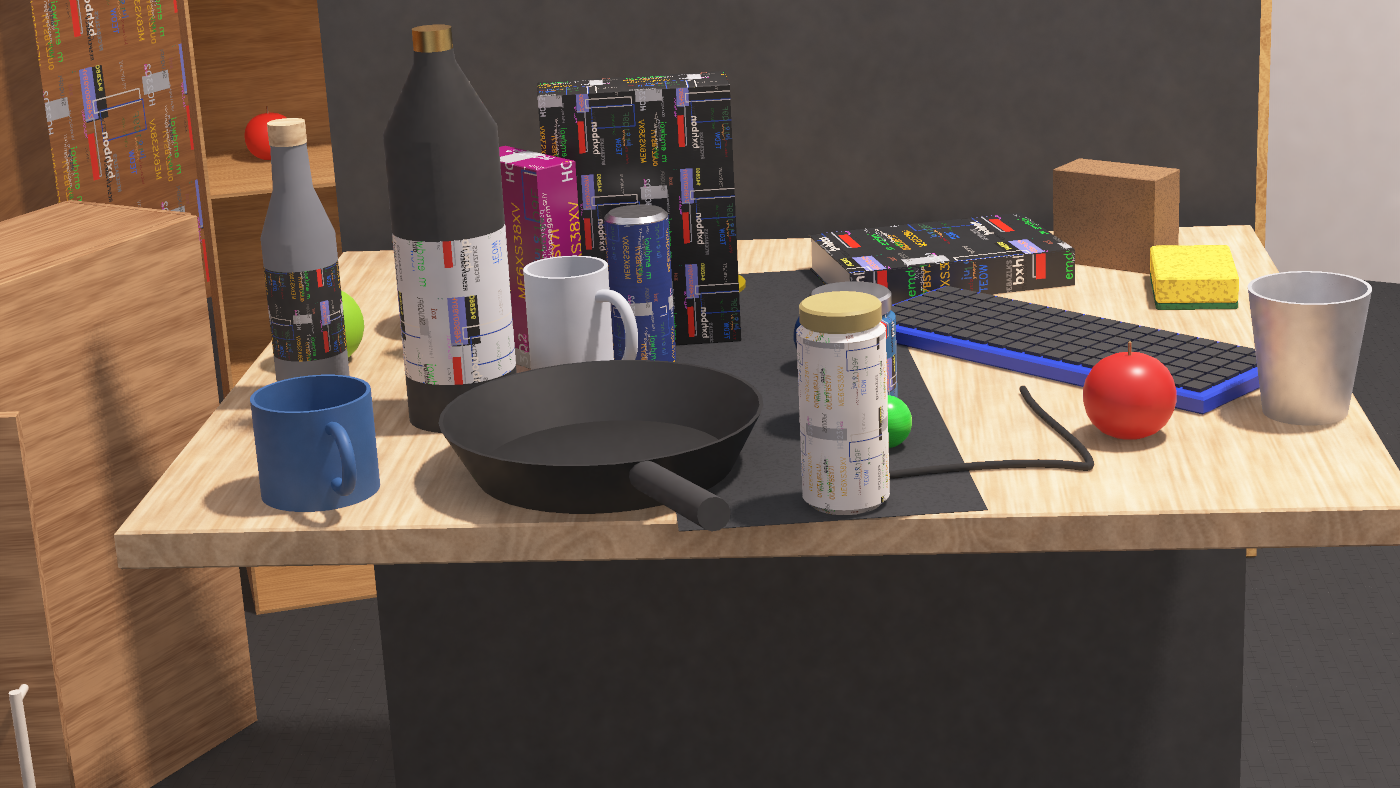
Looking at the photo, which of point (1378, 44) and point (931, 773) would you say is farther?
point (1378, 44)

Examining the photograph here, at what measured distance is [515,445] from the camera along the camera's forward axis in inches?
70.42

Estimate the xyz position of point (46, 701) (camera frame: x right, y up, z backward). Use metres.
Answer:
(-0.604, -0.284, -2.168)

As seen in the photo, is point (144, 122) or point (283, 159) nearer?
point (283, 159)

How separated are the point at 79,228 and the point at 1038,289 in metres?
1.196

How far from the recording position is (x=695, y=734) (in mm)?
2582

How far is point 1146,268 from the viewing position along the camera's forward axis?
85.24 inches

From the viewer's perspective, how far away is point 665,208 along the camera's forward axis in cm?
198.6

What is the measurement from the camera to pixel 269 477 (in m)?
1.692

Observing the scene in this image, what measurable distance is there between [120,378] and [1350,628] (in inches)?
63.14

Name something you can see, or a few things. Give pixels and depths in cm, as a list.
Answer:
- bottle [301,264]: 187.6 cm
- sponge [1193,277]: 204.4 cm

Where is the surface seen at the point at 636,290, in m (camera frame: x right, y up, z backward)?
(-0.052, 0.085, -1.927)

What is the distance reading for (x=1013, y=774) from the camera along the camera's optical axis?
2.571 m

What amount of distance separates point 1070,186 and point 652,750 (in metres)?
0.817

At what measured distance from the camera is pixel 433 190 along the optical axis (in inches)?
69.86

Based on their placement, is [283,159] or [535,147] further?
[535,147]

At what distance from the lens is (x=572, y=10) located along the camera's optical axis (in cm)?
233.5

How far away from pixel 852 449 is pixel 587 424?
0.292 meters
